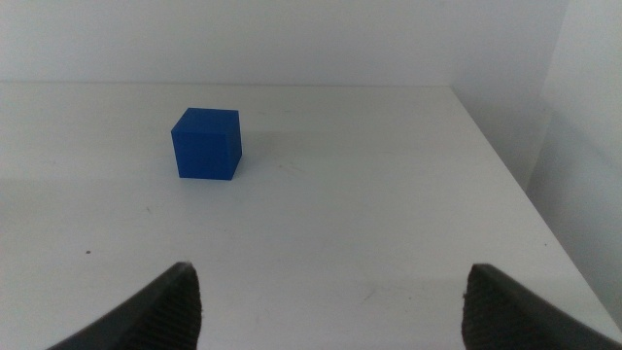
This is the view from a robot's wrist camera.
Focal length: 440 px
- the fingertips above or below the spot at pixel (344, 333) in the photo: above
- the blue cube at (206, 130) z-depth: 40 cm
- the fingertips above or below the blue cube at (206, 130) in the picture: below
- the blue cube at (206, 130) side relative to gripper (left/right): left
